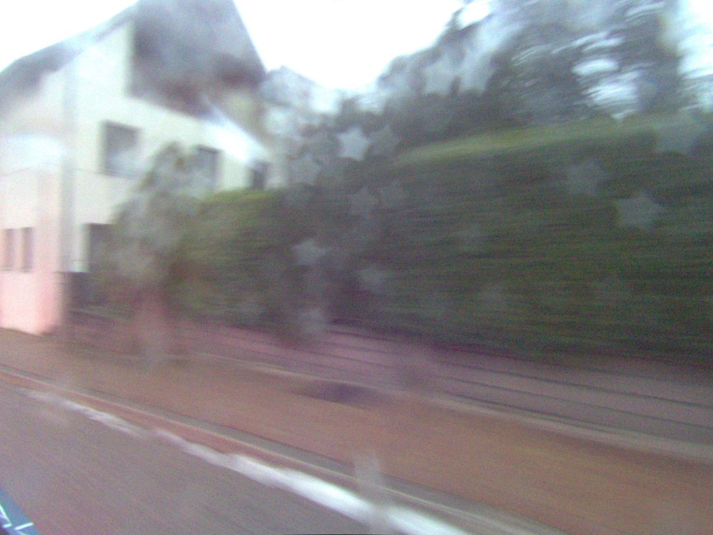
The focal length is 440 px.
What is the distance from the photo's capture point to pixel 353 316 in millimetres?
5065

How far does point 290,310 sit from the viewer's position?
17.7ft

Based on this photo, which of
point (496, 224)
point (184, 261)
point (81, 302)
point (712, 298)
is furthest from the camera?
point (81, 302)

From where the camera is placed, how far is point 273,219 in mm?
5665

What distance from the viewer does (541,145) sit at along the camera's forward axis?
12.1ft

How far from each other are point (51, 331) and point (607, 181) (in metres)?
10.9

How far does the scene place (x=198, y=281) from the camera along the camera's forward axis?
21.2ft

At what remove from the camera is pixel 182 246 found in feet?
21.8

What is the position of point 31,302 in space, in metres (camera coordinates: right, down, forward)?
(-7.35, 0.77, 9.80)

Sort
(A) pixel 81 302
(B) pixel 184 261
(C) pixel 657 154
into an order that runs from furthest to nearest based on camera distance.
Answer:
(A) pixel 81 302 > (B) pixel 184 261 > (C) pixel 657 154

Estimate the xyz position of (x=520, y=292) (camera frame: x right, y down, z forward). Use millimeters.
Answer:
(1364, 200, 3750)

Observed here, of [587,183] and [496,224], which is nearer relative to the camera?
[587,183]

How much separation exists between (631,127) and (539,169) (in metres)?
0.66

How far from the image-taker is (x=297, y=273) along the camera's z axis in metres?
5.23

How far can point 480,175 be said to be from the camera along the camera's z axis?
13.2 feet

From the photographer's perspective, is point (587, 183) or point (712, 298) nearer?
point (712, 298)

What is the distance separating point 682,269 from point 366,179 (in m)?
2.87

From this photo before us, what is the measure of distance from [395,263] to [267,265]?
1948mm

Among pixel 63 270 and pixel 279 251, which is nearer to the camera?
pixel 279 251

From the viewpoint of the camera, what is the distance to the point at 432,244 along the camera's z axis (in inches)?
168

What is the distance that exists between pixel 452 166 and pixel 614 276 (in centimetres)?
165

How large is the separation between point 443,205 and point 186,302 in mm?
4313

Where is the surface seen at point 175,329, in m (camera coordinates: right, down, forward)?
(-2.88, 0.96, 6.96)
